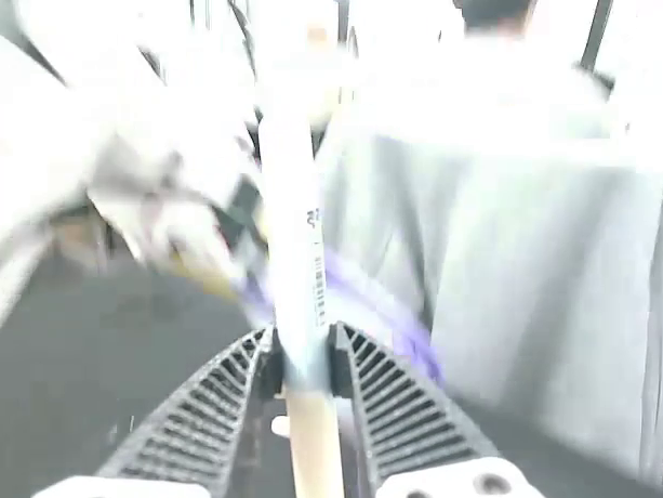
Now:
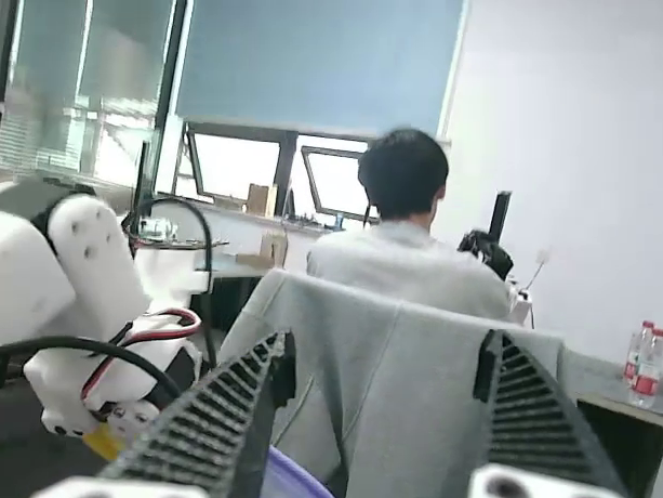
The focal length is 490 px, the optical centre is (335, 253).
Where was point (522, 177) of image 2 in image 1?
out of view
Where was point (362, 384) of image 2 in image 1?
[444, 228]
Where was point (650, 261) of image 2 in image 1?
out of view
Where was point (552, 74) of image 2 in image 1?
out of view
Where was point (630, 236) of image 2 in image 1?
out of view
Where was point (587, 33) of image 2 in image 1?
out of view
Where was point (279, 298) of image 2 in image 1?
[352, 145]
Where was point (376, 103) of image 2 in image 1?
out of view
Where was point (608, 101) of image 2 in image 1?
out of view
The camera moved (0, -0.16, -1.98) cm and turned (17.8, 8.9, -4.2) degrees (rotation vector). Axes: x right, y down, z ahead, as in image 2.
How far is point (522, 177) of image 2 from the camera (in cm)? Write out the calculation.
Same point in image 1: out of view, so can't triangulate
Depth by eye ~ 201.9 cm
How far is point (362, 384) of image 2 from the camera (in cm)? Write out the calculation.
Same point in image 1: (444, 228)
Lens distortion: small
Corrected for the turn = (444, 228) rotated by (-17.8, -8.9, 4.2) degrees = (364, 388)
Disparity in y = 388 - 384 = 4 px, too small to triangulate
Depth by eye ~ 64.9 cm
